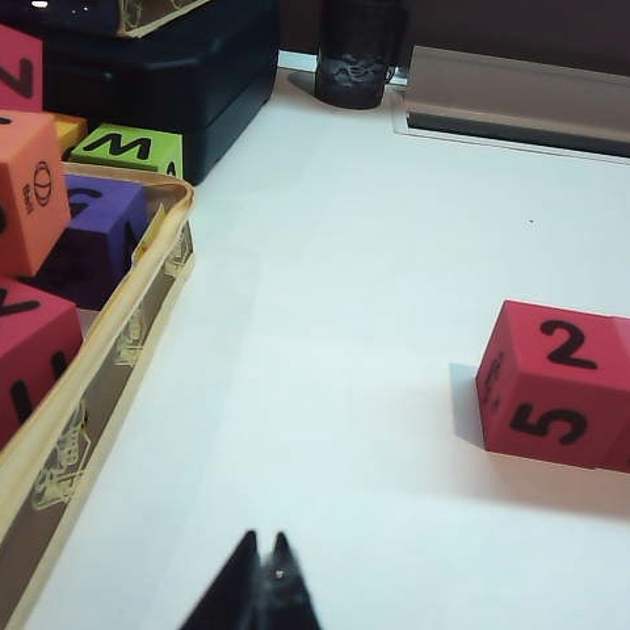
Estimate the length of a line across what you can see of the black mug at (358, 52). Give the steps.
Actual span: about 7.8 cm
Endpoints: (319, 48), (394, 56)
Apparent span = sqrt((394 - 319)^2 + (56 - 48)^2) = 75 px
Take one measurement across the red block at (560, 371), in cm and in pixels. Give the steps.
Actual span: about 6.9 cm
Endpoints: (546, 460), (571, 311)
Apparent span = sqrt((571 - 546)^2 + (460 - 311)^2) = 151 px
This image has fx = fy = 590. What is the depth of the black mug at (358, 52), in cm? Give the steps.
Distance from the camera = focal length * actual span / apparent span = 590 * 7.8 / 75 = 61.4 cm
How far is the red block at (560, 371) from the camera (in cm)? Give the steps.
Distance from the camera = focal length * actual span / apparent span = 590 * 6.9 / 151 = 27.0 cm
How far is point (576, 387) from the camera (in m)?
0.244
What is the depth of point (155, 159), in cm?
35.8
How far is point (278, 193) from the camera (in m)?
0.453
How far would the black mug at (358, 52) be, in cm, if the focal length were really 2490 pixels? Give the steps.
Distance from the camera = focal length * actual span / apparent span = 2490 * 7.8 / 75 = 259.0 cm
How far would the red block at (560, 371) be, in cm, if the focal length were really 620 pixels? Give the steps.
Distance from the camera = focal length * actual span / apparent span = 620 * 6.9 / 151 = 28.3 cm
